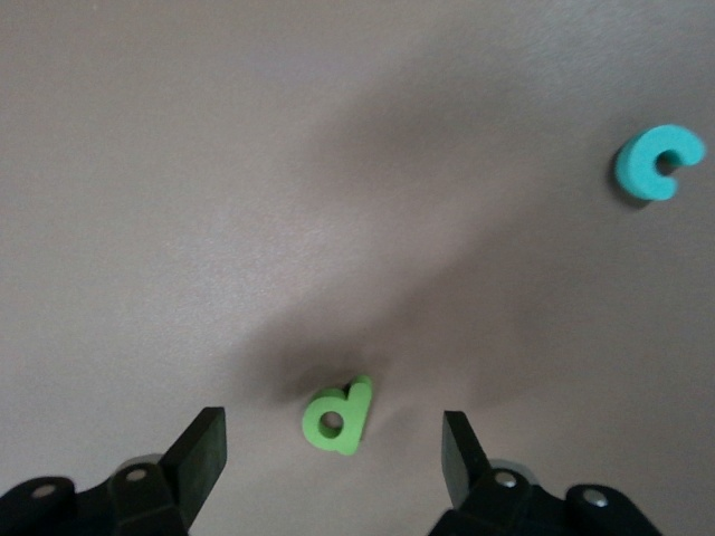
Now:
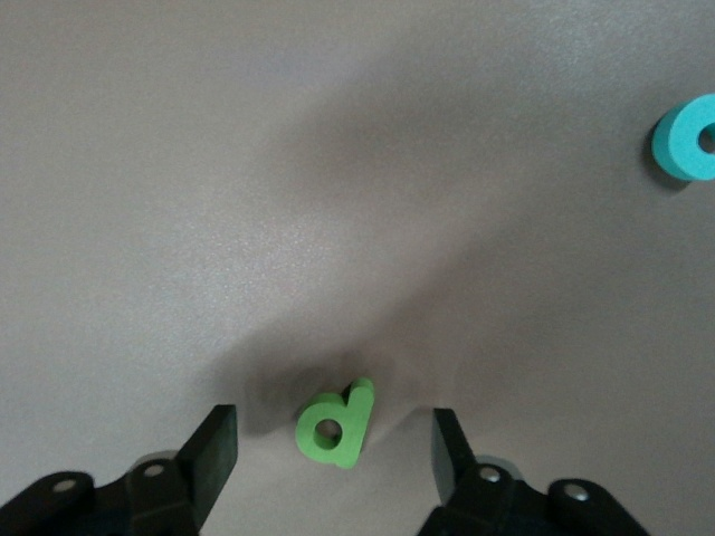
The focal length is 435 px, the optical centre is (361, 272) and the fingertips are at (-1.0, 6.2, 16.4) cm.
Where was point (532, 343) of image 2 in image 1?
[514, 343]
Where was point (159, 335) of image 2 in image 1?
[182, 337]
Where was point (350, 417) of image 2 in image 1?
[350, 409]
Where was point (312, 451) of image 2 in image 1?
[317, 440]
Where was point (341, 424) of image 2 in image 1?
[343, 415]
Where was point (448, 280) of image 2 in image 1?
[437, 288]
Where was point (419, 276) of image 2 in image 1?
[412, 284]
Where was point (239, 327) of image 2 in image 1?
[252, 330]
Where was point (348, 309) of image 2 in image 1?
[348, 314]
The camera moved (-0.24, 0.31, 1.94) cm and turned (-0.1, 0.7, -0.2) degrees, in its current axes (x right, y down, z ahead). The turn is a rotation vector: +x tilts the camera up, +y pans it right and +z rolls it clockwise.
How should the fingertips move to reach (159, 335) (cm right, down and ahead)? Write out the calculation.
Same point in image 1: (182, 337)
Lens distortion: small
Without the rotation = (182, 337) rotated by (0.1, -0.7, 0.2) degrees = (176, 336)
Disparity in x = 176 - 159 = 17 px
Pixels from centre = 176 - 361 = -185 px
Depth = (focal length * move right - pixels from centre * move ahead) / disparity = (435 * (-0.24) - (-185) * 1.94) / 17 = (-104.4 - (-358.9)) / 17 = 254.5 / 17 = 15.0 cm
Right of the camera = (x - centre x) * depth / focal length = (159 - 361) * 15.0 / 435 = -7.0 cm
Down from the camera = (y - centre y) * depth / focal length = (335 - 272) * 15.0 / 435 = 2.2 cm
From the fingertips = (right, down, depth) - fingertips = (-7.0, 2.2, 15.0) - (-1.0, 6.2, 16.4) = (-6.0, -4.0, -1.4) cm
If I closed now, would that point be between the fingertips? no
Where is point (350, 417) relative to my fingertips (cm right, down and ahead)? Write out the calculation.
Same point in image 1: (350, 409)
Lens distortion: small
Without the rotation = (350, 409) rotated by (0.1, -0.7, 0.2) degrees = (344, 408)
Disparity in y = 408 - 417 = -9 px, too small to triangulate
Depth ~ 15.1 cm
Right of the camera = (x - centre x) * depth / focal length = (350 - 361) * 15.1 / 435 = -0.4 cm
Down from the camera = (y - centre y) * depth / focal length = (417 - 272) * 15.1 / 435 = 5.0 cm
From the fingertips = (right, down, depth) - fingertips = (-0.4, 5.0, 15.1) - (-1.0, 6.2, 16.4) = (0.6, -1.2, -1.3) cm
If I closed now, would that point be between the fingertips? maybe
